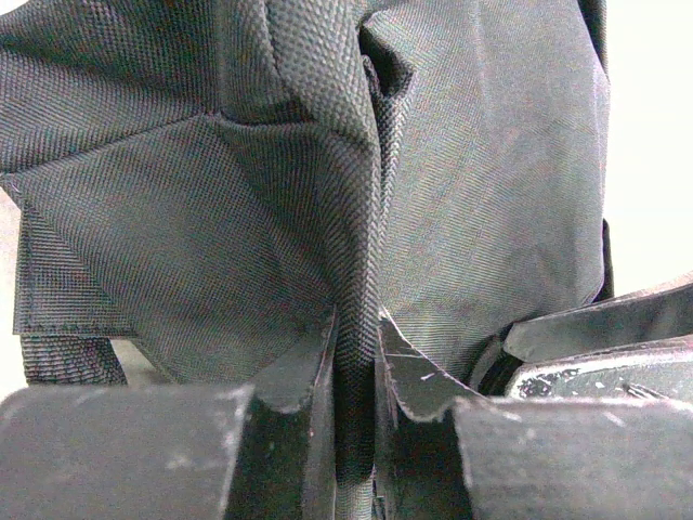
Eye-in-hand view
1. Tell me how far it is between point 29,329 and point 139,160. Give it in cm.
6.3 cm
2. Give the depth of point 592,376 relative to the camera. Give it in cm.
13.1 cm
3. How far is point 400,346 from where the picture was taken, in cm?
10.3 cm
4. how far is it point 329,392 to point 340,311
Give it in cm.
2.5 cm
